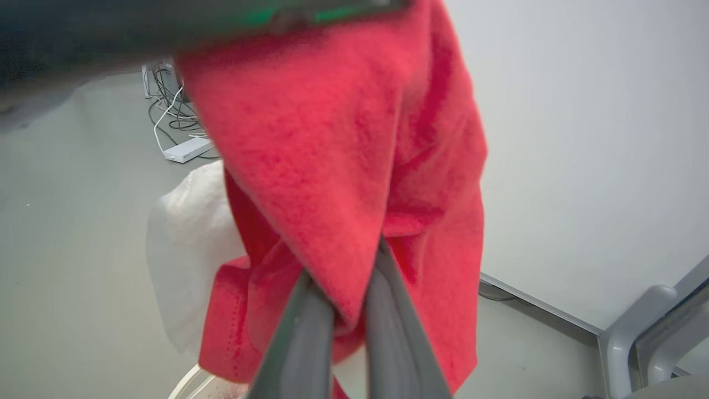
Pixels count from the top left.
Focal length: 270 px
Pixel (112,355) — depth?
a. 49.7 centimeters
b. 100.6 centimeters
a. 49.7 centimeters
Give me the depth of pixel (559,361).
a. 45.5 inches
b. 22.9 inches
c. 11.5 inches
b. 22.9 inches
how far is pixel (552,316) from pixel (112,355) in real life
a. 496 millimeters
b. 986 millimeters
b. 986 millimeters
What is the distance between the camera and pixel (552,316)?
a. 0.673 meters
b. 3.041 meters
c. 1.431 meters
a. 0.673 meters
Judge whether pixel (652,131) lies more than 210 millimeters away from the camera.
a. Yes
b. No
a. Yes
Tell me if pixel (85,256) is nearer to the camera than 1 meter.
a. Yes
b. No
a. Yes
